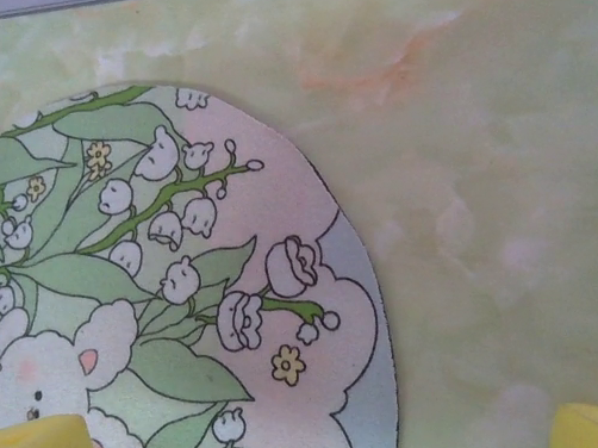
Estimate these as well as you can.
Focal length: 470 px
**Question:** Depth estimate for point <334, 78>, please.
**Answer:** About 12.6 centimeters from the camera.

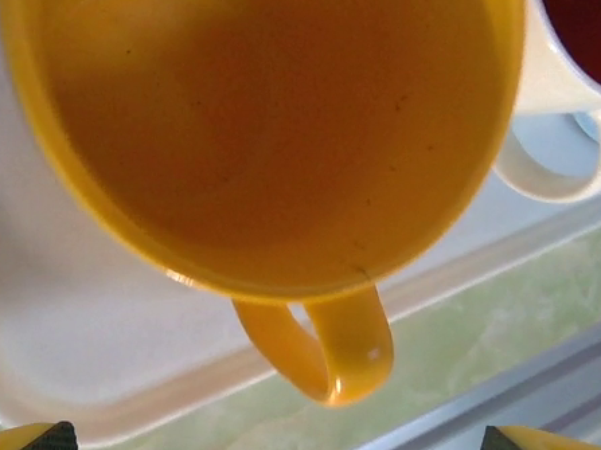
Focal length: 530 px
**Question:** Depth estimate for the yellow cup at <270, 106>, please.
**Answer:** About 16.3 centimeters from the camera.

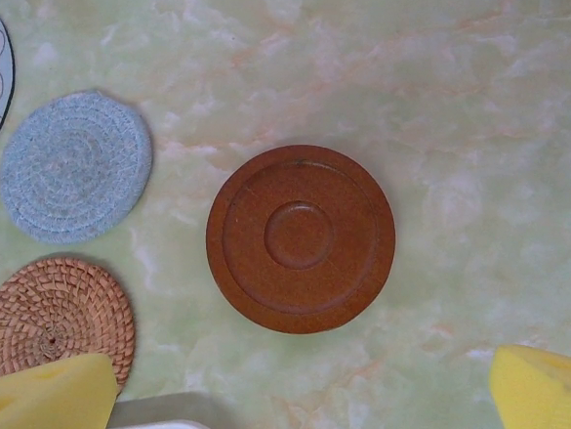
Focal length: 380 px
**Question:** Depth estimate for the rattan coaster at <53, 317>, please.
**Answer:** About 23.8 centimeters from the camera.

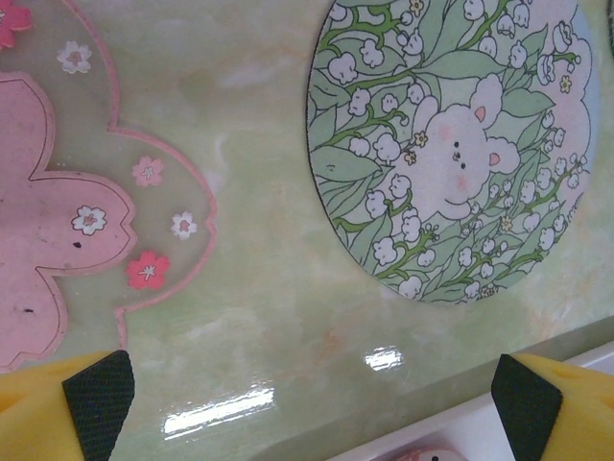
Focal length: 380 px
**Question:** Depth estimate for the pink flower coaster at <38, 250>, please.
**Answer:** About 12.7 centimeters from the camera.

